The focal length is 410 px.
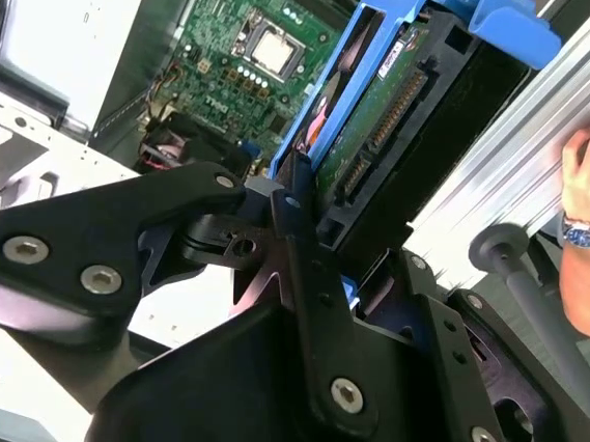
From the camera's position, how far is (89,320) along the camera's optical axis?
0.212ft

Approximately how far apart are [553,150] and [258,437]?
1.815ft

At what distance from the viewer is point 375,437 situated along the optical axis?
0.068 m

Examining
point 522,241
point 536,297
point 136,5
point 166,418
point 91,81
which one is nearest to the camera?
point 166,418

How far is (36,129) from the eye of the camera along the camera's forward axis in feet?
1.041

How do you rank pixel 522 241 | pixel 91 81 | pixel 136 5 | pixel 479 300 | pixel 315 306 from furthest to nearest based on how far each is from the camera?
pixel 522 241 → pixel 91 81 → pixel 136 5 → pixel 479 300 → pixel 315 306

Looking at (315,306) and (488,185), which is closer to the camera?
(315,306)

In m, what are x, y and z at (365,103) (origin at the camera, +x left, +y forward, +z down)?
(-0.023, 0.133, -0.038)

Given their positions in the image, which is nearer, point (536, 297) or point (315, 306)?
point (315, 306)

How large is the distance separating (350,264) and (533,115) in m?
0.454

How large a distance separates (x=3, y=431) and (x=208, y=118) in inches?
96.31

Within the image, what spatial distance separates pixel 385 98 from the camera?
0.117 m

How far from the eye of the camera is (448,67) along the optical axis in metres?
0.103

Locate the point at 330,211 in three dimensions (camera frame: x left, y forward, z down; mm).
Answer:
(-10, 122, -3)

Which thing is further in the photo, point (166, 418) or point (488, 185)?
point (488, 185)

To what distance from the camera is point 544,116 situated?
1.550ft

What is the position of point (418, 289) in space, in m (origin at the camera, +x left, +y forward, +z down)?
(-0.034, 0.111, 0.019)

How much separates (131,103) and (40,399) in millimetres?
393

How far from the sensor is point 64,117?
326 mm

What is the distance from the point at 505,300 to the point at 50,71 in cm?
187.4

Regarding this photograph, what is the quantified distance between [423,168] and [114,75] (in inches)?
10.96

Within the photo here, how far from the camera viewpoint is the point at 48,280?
6.5 centimetres

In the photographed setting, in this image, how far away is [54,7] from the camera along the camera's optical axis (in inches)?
11.22
